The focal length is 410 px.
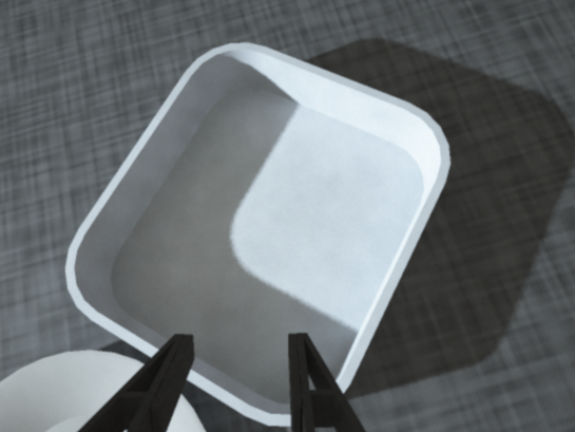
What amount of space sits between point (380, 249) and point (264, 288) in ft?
0.237

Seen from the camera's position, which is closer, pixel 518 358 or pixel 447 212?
pixel 518 358

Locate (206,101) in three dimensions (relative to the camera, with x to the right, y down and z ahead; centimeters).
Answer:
(-5.4, -7.5, 27.2)

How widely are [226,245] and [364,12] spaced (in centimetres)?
19.5

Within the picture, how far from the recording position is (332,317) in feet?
0.752

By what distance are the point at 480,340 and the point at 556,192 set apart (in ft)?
0.331

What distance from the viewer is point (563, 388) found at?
0.210 m

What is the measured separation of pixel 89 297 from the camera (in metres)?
0.214

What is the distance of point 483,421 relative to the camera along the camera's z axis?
208 mm

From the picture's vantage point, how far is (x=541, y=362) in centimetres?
21.4

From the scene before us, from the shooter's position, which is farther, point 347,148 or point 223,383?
point 347,148

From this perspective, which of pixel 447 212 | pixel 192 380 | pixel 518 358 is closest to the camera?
pixel 192 380

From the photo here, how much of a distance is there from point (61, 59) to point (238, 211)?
18.9 cm

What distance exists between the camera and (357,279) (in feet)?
0.770

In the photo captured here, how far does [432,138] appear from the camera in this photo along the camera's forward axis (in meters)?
0.222

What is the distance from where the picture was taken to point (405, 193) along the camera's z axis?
0.248 m

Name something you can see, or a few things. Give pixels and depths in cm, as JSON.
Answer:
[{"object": "tray", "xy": [260, 222], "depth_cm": 25.1}]

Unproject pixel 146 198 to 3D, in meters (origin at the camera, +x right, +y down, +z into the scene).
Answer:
(-0.089, -0.011, 0.257)
